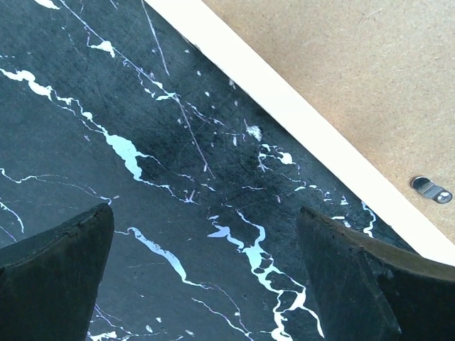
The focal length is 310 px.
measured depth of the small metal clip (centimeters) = 15.2
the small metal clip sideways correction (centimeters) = right 10.9
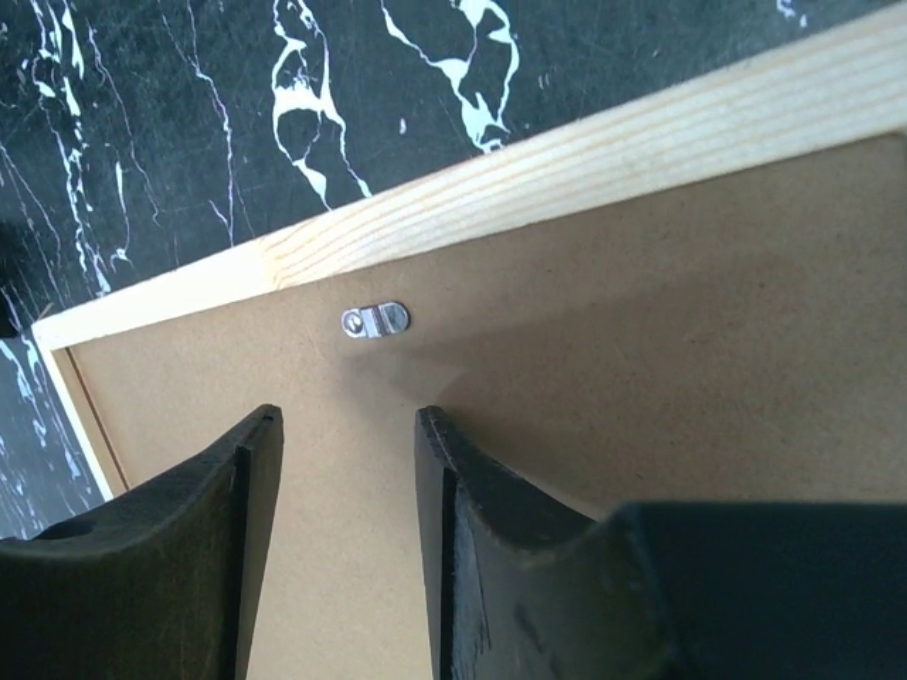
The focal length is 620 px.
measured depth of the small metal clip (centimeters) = 15.3
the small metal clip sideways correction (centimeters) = right 0.9
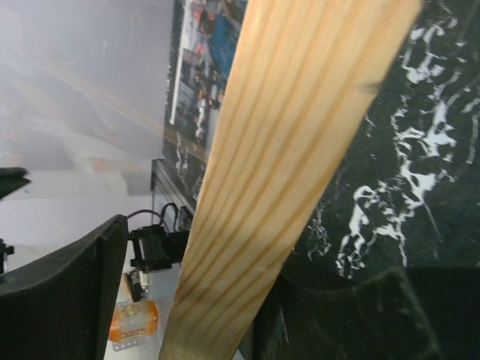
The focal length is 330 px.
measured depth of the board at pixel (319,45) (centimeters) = 5.6
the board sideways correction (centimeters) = right 2.9
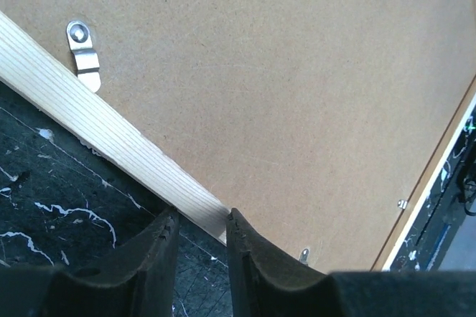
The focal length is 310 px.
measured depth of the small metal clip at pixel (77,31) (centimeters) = 10.3
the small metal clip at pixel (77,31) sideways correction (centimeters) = left 4.0
